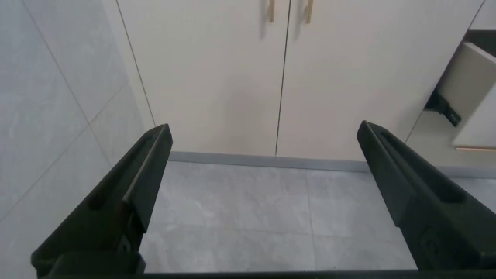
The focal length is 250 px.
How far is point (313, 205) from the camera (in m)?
0.880
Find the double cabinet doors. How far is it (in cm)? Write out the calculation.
Location: (232, 77)
Edge pixels: (142, 80), (438, 80)
Apparent size = 438 − 142 = 296 px
Physical size ≈ 79.5 cm
Distance from the camera = focal length × physical size / apparent size = 250 × 79.5 / 296 = 67.1 cm
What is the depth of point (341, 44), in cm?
60.9
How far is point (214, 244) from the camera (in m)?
0.776
